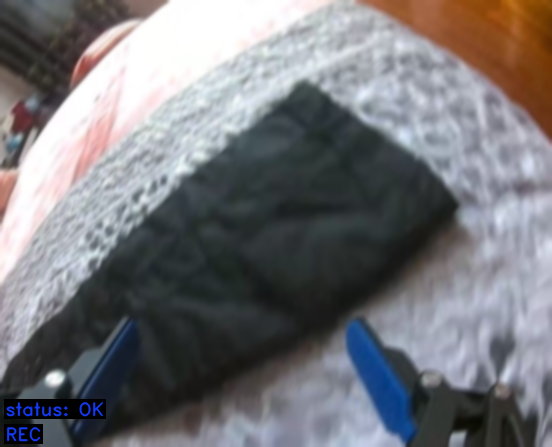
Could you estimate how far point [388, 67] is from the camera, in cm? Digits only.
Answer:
26.2
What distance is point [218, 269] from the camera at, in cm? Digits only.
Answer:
21.9
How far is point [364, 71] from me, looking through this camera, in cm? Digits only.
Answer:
27.3
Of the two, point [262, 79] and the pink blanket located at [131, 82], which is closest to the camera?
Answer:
point [262, 79]
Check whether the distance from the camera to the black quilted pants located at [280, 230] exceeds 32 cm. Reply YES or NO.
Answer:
NO.
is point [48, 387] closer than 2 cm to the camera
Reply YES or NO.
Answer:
NO.
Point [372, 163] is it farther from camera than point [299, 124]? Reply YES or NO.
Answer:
NO.
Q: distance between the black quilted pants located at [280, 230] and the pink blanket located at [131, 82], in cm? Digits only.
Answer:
64.1
